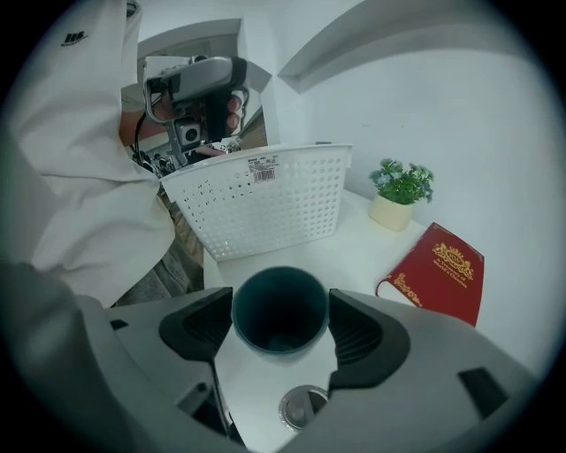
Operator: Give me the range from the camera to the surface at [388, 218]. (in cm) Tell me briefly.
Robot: About 30.8 cm from the camera.
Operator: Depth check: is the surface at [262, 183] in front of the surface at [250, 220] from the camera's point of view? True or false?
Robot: true
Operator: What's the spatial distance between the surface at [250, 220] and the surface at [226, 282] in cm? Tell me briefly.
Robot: About 13.9 cm.
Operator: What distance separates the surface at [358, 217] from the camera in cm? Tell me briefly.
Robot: Around 37.6 cm.
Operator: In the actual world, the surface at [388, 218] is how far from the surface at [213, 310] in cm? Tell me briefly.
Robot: Around 42.2 cm.
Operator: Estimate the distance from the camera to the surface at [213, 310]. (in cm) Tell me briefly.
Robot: Maybe 6.1 cm.
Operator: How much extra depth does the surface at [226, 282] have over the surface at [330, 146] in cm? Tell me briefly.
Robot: 5.3 cm more distance.
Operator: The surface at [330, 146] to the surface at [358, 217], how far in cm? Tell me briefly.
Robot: Straight line: 26.3 cm.
